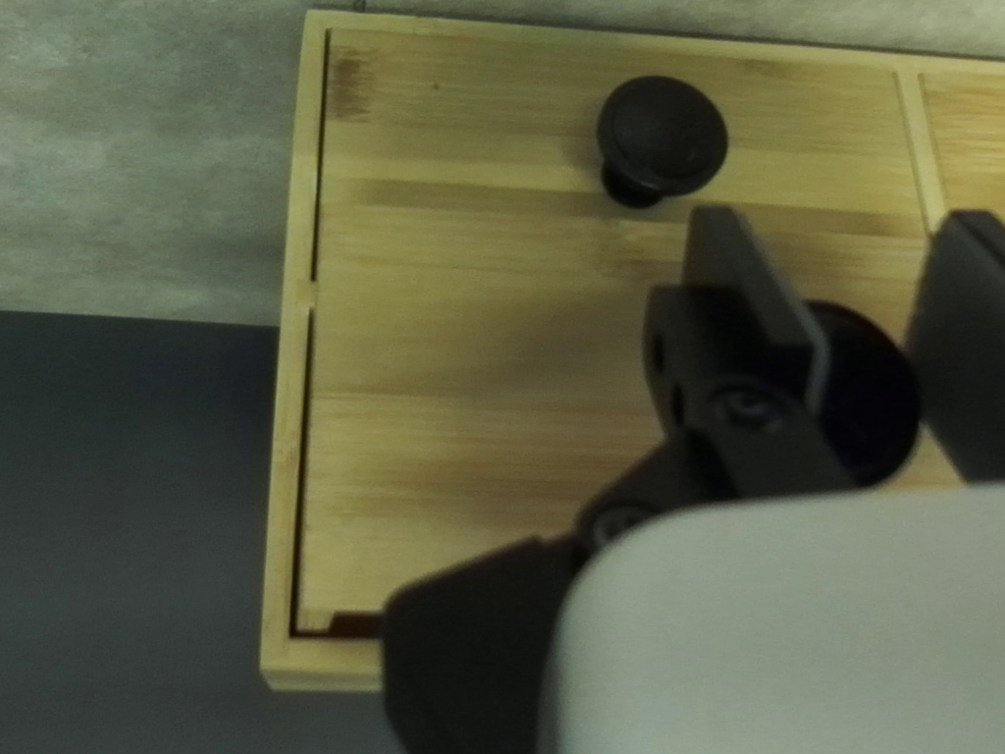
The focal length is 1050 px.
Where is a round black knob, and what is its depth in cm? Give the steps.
Position in the image: (662, 127)
Endpoints: (638, 77), (677, 195)
Apparent size = √((677 - 638)² + (195 - 77)²) = 124 px
Physical size ≈ 2.8 cm
Depth = focal length · physical size / apparent size = 1050 · 2.8 / 124 = 23.7 cm
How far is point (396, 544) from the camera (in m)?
0.20
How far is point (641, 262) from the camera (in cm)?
22.6
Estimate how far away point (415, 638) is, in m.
0.10
